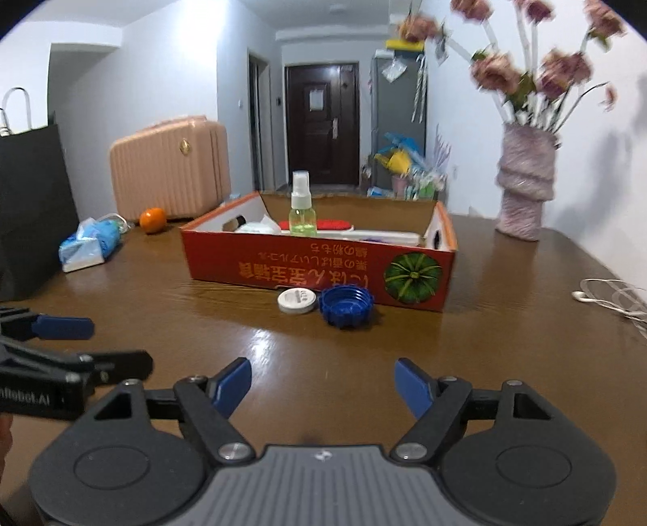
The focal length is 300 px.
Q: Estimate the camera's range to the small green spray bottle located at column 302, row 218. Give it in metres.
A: 0.340 m.
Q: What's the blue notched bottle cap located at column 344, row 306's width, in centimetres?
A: 5.2 cm.
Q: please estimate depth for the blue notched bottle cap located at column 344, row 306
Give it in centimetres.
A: 30.9 cm.
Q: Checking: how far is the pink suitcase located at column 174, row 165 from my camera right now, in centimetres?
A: 58.3 cm.
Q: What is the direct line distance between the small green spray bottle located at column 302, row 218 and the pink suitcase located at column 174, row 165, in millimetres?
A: 450 mm.
